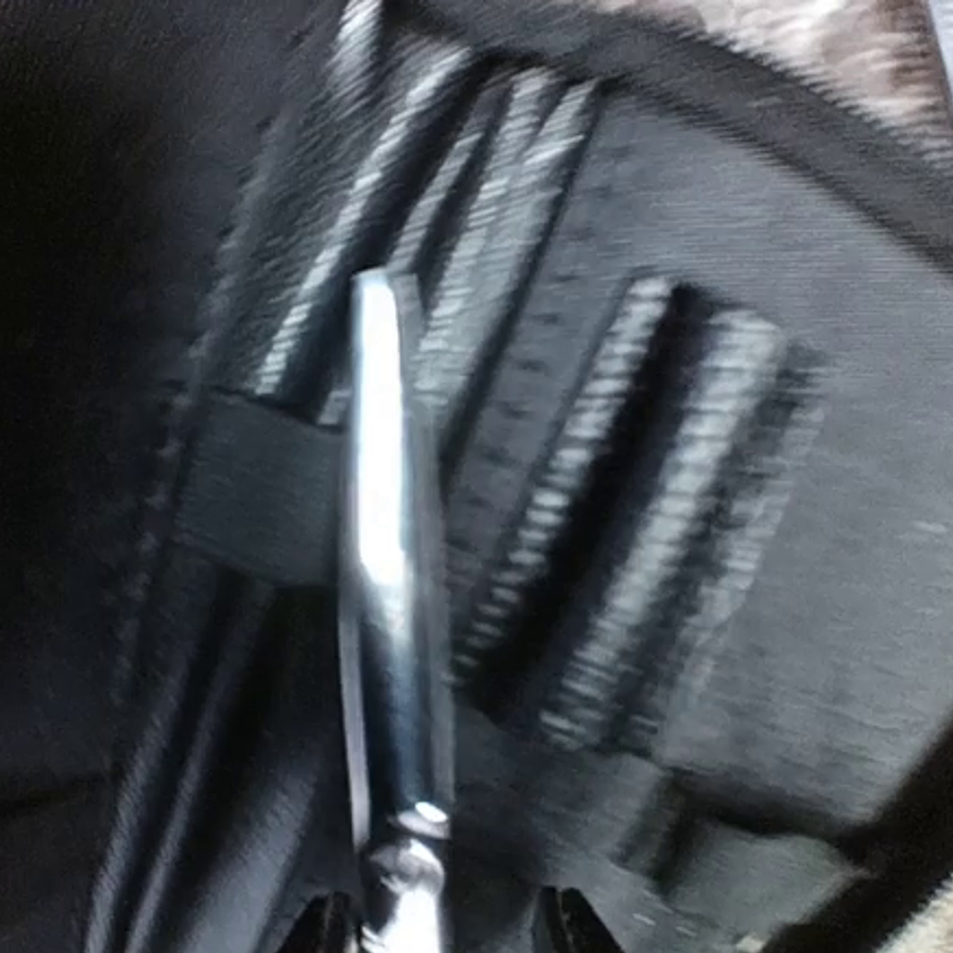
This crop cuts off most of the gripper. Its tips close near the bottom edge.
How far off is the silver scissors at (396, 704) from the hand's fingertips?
roughly 3.7 cm
